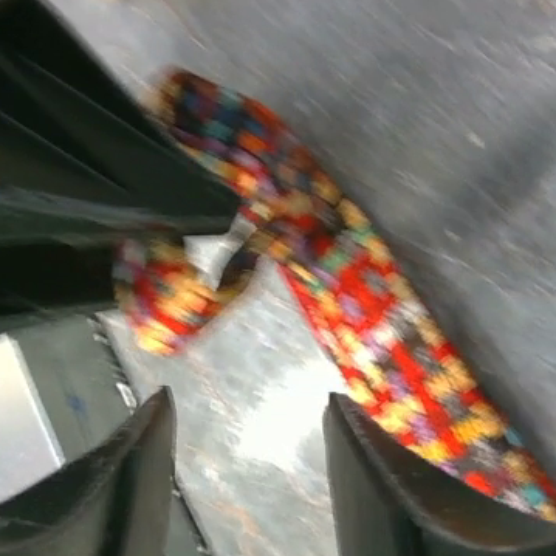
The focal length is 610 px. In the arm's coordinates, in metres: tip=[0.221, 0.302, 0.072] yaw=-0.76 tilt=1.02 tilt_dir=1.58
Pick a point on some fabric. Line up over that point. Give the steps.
Fabric: at (404, 372)
Spot straight below the gripper: (375, 369)
Error right in the image: about 0.011 m
Error up in the image: about 0.002 m
Image right, in the arm's axes = (cos(yaw), sin(yaw)) = (cos(-0.76), sin(-0.76)) = (0.725, -0.689)
Image up, in the arm's axes = (-sin(yaw), cos(yaw)) = (0.689, 0.725)
Move = error right * image right + error up * image up = 0.011 * (0.725, -0.689) + 0.002 * (0.689, 0.725) = (0.009, -0.006) m
New position = tip + move = (0.221, 0.302) + (0.009, -0.006) = (0.230, 0.296) m
Distance to move = sqrt(0.009^2 + (-0.006)^2) = 0.011 m
Lined up before the move (within 0.02 m)? 0.011 < 0.02, so yes
